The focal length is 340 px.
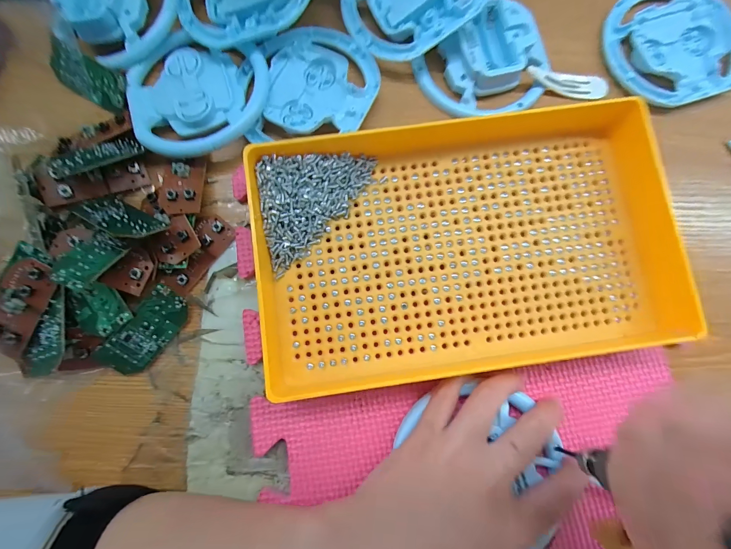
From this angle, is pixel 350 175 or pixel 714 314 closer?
pixel 350 175

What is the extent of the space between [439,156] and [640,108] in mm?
122

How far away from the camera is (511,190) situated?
22.7cm

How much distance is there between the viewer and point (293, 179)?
8.30 inches

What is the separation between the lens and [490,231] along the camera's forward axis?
0.730 ft

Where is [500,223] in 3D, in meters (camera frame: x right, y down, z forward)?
(0.089, -0.034, 0.223)

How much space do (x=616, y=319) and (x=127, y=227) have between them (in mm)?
308

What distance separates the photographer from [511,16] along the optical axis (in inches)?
9.69

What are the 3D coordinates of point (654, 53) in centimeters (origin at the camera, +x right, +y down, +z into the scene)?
(22.3, -17.1, 26.3)

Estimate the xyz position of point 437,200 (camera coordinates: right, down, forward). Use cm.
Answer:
(4.8, -4.9, 22.6)

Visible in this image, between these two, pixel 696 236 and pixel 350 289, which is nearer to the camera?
pixel 350 289

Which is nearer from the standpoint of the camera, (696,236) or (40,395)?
(40,395)

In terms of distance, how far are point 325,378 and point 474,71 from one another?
0.23m

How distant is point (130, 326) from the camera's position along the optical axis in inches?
8.60

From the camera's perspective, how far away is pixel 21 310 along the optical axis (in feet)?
0.68

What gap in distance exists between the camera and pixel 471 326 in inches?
8.43

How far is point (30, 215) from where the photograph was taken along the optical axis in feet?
0.74

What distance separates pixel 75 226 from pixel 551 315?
315mm

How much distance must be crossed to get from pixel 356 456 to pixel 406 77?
0.27 meters

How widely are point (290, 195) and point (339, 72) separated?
0.343ft

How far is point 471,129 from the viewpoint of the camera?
0.775 ft
